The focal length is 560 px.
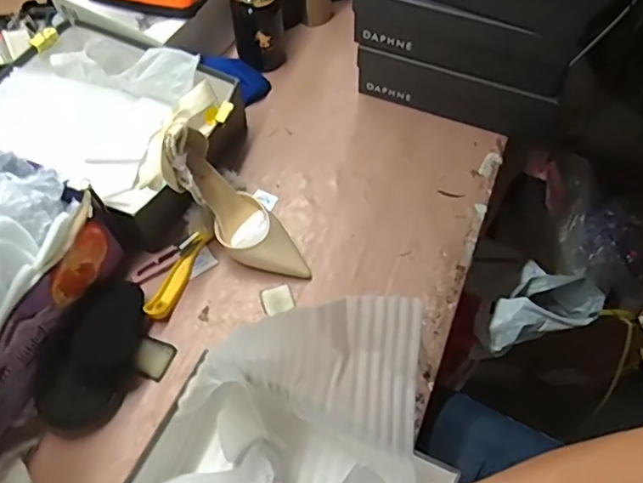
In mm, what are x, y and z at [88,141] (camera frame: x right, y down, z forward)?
(-333, -143, 826)

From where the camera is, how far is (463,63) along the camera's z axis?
2.559 ft

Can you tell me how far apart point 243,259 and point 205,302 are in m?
0.073

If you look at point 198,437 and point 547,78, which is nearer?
point 198,437

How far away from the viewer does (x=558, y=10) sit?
2.173ft

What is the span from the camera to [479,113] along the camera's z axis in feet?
2.814

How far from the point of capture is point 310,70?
0.918 m

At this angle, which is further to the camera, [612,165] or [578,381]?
[578,381]

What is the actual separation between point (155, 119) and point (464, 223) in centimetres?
46.6

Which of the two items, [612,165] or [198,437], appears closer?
[198,437]

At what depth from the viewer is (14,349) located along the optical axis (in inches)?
24.07

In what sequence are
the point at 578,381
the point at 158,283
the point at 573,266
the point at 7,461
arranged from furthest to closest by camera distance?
the point at 578,381 > the point at 573,266 > the point at 158,283 > the point at 7,461

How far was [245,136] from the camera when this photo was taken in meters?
0.883

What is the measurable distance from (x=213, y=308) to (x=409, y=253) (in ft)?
0.893

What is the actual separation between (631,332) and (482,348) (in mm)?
384

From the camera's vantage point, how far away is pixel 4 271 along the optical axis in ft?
2.012

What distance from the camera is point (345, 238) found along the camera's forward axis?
795mm

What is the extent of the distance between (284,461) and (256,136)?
485 millimetres

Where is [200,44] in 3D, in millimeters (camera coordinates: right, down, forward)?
(-198, -322, 936)

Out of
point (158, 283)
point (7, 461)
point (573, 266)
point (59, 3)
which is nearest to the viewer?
point (7, 461)

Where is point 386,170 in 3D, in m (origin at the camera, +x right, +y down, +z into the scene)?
(0.098, -0.105, 0.836)

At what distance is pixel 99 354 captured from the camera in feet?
2.217

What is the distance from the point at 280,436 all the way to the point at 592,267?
0.736 meters
